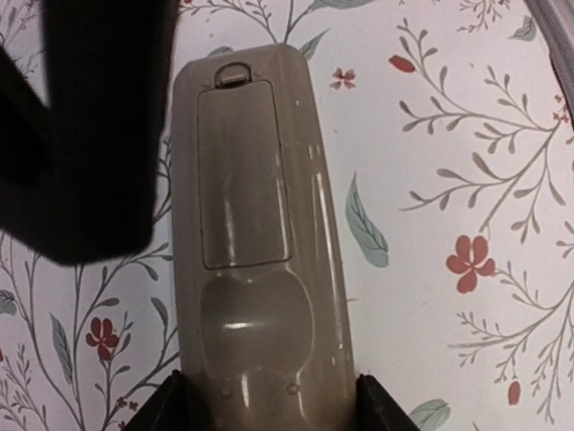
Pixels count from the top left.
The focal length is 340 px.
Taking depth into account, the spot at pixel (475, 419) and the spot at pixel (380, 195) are 8.3 centimetres apart.
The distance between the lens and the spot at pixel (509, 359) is 9.3 centimetres.
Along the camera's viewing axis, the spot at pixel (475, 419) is 8.9 centimetres out.
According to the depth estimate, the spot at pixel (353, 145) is 11.7 centimetres from the camera.
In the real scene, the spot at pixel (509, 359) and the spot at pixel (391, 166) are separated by 7.8 centimetres, point to point.
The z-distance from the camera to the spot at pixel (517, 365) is 9.2 centimetres.
